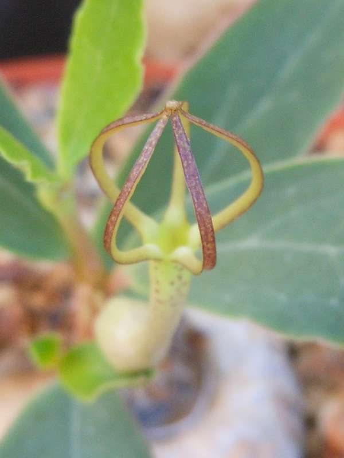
- Estimate how far from the lens the plant stem seen at <74, 233> is. (in cm) Round it. Tell me briefly.
- It's about 12 centimeters away.
- Please compute the straight-line distance between the green leaf seen at <93, 372> and the plant stem seen at <74, 233>. (in cm) Round it. Tell me briefly.
- Roughly 2 centimeters in a straight line.
- Give the 3D distance separating the point at <329, 193> and the point at <195, 338>. (in cm) Round it. Tell me briefly.
- I get 6 centimeters.
- Is the point at <195, 338> or the point at <329, 193> the nearer one? Tell me briefly.
- The point at <329, 193> is closer.
- How much distance separates the camera from the green leaf seen at <93, 372> (cm)? Round it. Tell me briefly.
- Around 12 centimeters.
